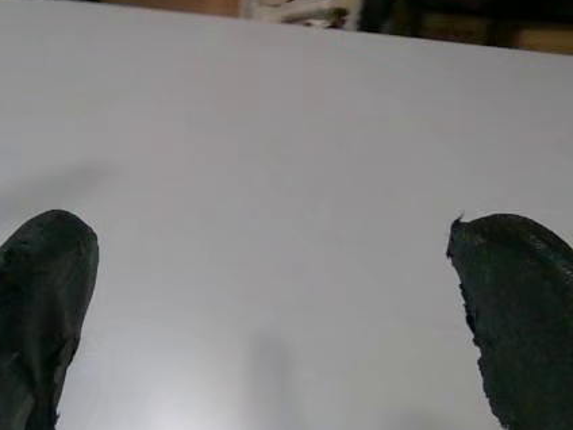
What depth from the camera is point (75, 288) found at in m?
0.09

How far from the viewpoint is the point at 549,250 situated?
0.08m

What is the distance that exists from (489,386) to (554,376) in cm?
1.8

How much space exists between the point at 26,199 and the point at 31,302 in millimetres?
237

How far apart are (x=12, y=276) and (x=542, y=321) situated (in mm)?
71

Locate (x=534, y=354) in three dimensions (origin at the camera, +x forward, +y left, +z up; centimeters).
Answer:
(8.1, -3.5, -2.0)

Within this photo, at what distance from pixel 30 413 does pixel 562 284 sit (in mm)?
72

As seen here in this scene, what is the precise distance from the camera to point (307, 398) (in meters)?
0.20

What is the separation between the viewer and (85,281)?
0.10 metres

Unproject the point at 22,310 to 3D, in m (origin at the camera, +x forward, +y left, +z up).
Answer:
(0.069, 0.034, -0.012)

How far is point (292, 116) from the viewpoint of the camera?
0.40 meters

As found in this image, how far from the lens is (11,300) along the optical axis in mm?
68

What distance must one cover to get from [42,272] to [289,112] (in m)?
0.34

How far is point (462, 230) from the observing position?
0.10 metres

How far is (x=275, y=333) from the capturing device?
8.72 inches

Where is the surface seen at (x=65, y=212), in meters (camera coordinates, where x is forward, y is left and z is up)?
(0.095, 0.039, 0.000)

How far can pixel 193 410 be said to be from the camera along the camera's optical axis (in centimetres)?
19.0
